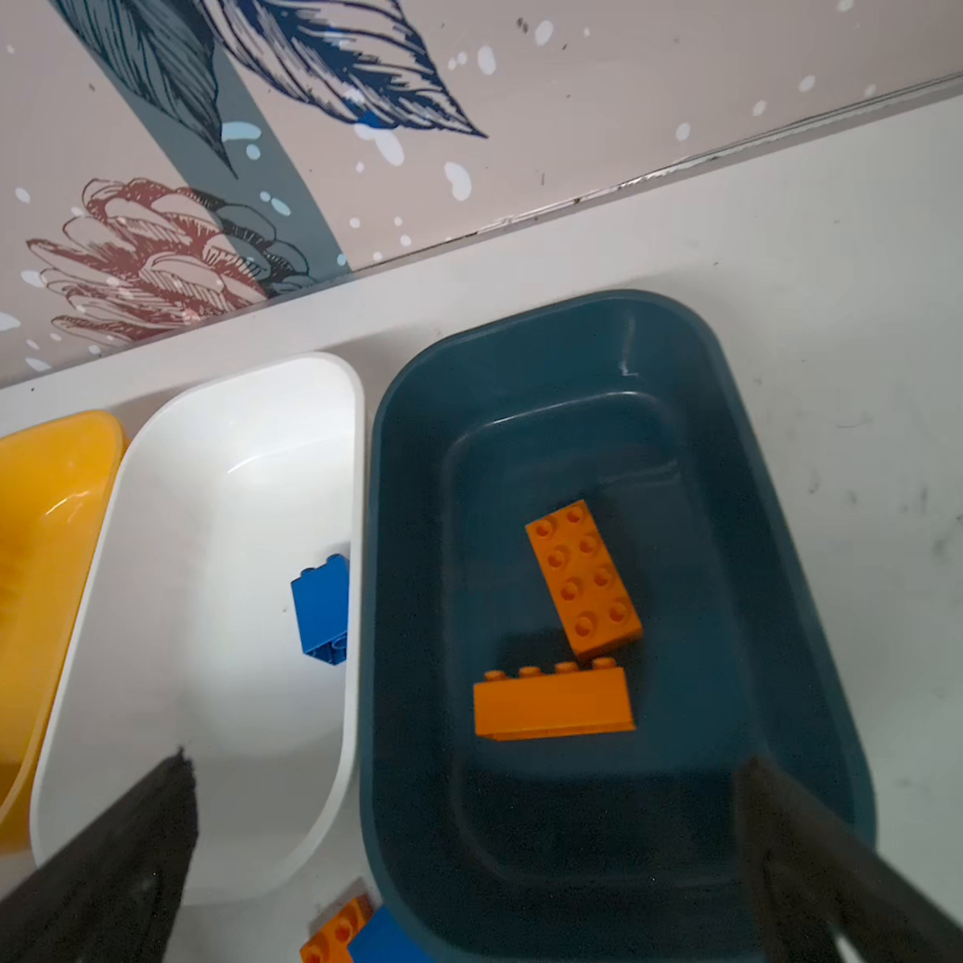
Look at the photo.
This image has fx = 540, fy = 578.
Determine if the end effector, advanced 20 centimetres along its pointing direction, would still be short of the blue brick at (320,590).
No.
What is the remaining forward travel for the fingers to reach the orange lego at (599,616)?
12.5 centimetres.
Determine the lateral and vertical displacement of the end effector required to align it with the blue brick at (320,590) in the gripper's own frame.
Left by 7.1 centimetres, then down by 8.7 centimetres.
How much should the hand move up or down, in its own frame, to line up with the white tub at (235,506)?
Down by 9.5 centimetres.
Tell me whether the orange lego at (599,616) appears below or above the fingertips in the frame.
Above.
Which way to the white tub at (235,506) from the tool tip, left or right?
Left.
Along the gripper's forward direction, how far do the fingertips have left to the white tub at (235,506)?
25.5 centimetres.
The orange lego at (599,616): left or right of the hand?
Right.
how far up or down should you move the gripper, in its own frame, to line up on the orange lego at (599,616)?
Down by 7.3 centimetres.
